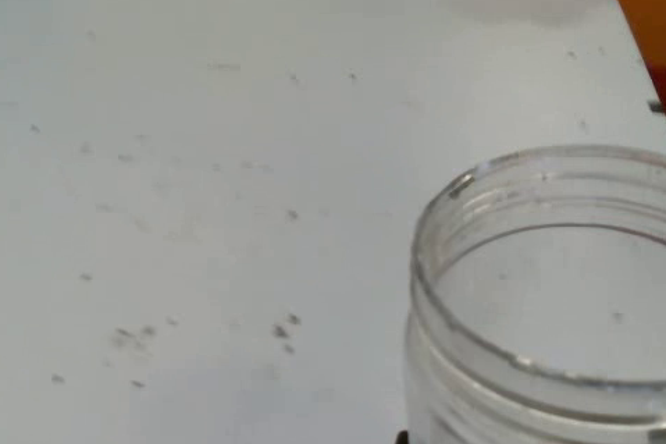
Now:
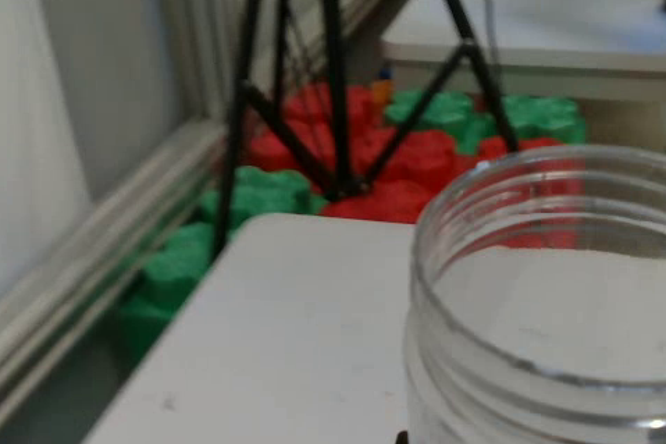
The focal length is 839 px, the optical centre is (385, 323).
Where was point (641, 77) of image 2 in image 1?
out of view
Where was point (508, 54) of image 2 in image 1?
out of view
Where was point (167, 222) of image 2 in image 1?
out of view
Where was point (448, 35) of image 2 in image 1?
out of view
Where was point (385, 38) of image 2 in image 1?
out of view
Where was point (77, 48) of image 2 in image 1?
out of view
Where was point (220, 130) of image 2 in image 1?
out of view
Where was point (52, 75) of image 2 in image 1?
out of view
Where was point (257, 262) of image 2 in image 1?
out of view
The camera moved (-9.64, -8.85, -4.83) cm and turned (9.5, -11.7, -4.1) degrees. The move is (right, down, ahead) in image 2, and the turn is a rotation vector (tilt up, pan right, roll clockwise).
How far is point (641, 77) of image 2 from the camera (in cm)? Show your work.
Same point in image 1: out of view, so can't triangulate
Depth ~ 121.9 cm
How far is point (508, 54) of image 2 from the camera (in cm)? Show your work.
Same point in image 1: out of view, so can't triangulate
Depth ~ 123.4 cm
